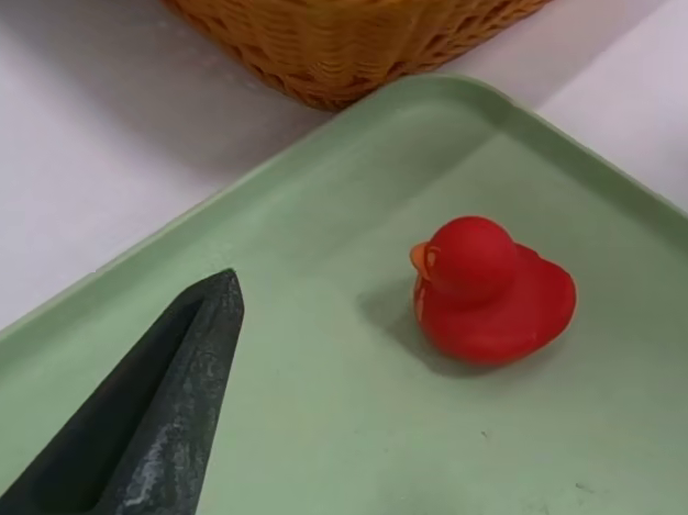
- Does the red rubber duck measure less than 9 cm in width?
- Yes.
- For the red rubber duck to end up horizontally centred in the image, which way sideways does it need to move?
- Left.
